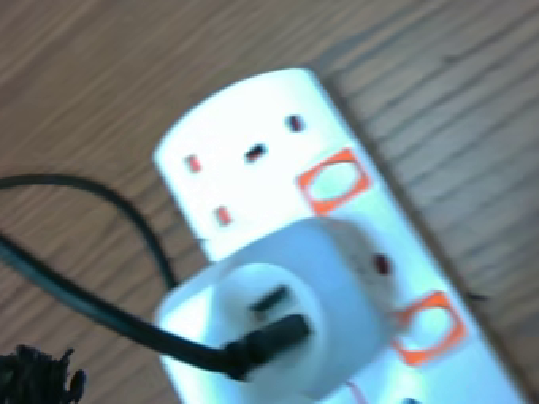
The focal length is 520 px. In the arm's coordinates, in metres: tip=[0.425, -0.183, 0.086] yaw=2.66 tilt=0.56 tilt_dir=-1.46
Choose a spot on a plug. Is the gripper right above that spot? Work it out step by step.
Plug: at (290, 297)
Where the gripper would land: (365, 330)
Offset right in the picture ≈ -0.018 m
Offset up in the picture ≈ 0.007 m
Picture right, in the arm's axes = (cos(yaw), sin(yaw)) = (cos(2.66), sin(2.66)) = (-0.886, 0.463)
Picture up, in the arm's axes = (-sin(yaw), cos(yaw)) = (-0.463, -0.886)
Move = offset right * picture right + offset up * picture up = -0.018 * (-0.886, 0.463) + 0.007 * (-0.463, -0.886) = (0.013, -0.015) m
New position = tip + move = (0.425, -0.183) + (0.013, -0.015) = (0.438, -0.198) m
Distance to move = sqrt(0.013^2 + (-0.015)^2) = 0.01985 m
Lined up (within 0.02 m)? 0.01985 < 0.02, so yes
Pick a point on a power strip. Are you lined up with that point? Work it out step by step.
Power strip: at (262, 159)
Where the gripper would land: (365, 330)
Offset right in the picture ≈ -0.043 m
Offset up in the picture ≈ 0.046 m
Picture right, in the arm's axes = (cos(yaw), sin(yaw)) = (cos(2.66), sin(2.66)) = (-0.886, 0.463)
Picture up, in the arm's axes = (-sin(yaw), cos(yaw)) = (-0.463, -0.886)
Move = offset right * picture right + offset up * picture up = -0.043 * (-0.886, 0.463) + 0.046 * (-0.463, -0.886) = (0.017, -0.061) m
New position = tip + move = (0.425, -0.183) + (0.017, -0.061) = (0.442, -0.244) m
Distance to move = sqrt(0.017^2 + (-0.061)^2) = 0.063 m
Lined up (within 0.02 m)? 0.063 >= 0.02, so no
